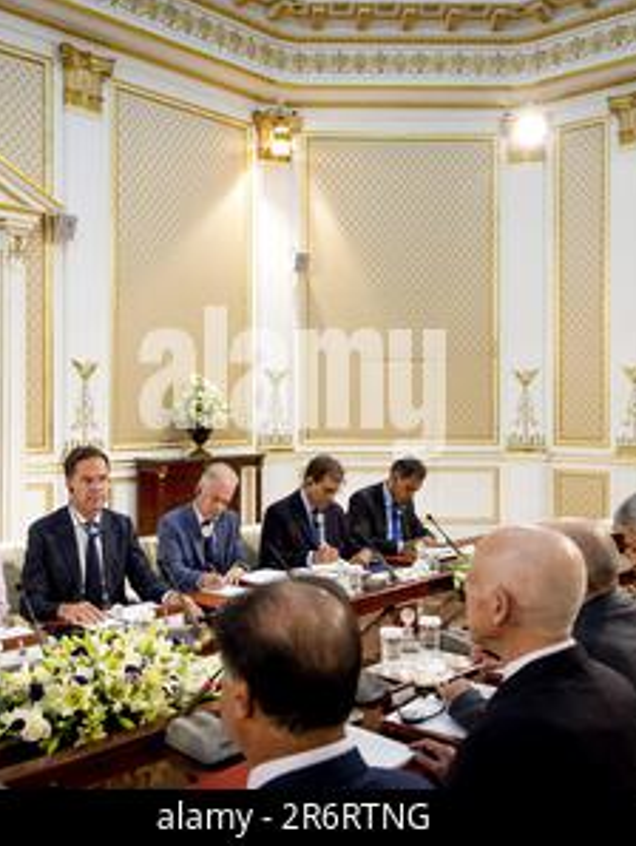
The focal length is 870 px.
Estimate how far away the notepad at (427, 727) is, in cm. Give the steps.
Edge pixels: (385, 718), (466, 733)
True size ≈ 18.8 cm
Size in pixels = √((466 - 385)² + (733 - 718)²) = 82 px
Distance from the camera = focal length × true size / size in pixels = 870 × 18.8 / 82 = 199.5 cm
